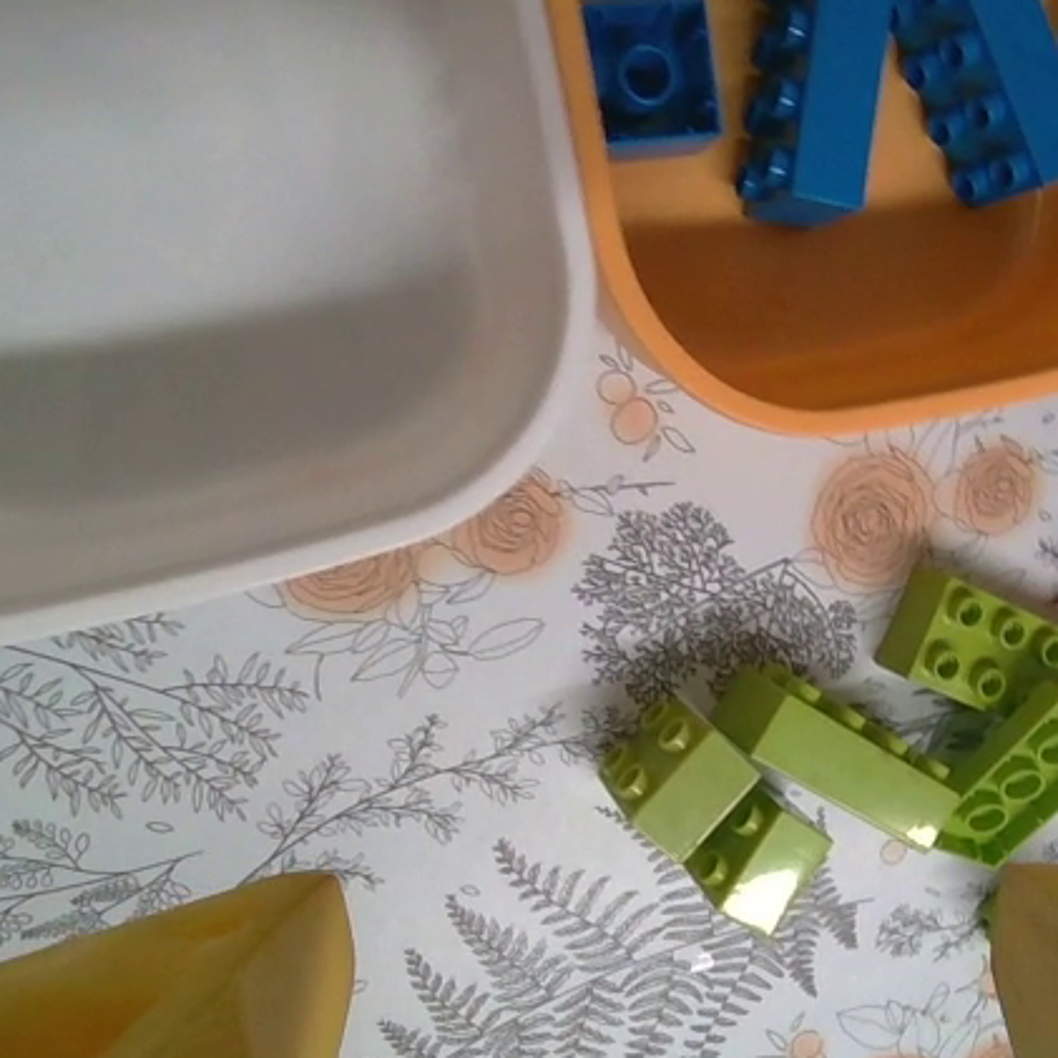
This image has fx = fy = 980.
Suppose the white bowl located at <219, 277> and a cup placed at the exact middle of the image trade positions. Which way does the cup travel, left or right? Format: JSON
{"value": "left"}
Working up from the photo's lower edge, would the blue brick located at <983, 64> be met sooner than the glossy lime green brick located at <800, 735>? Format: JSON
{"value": "no"}
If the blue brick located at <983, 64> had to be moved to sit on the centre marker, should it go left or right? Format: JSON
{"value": "left"}
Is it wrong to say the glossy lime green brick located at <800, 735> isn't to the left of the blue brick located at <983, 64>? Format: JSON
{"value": "yes"}
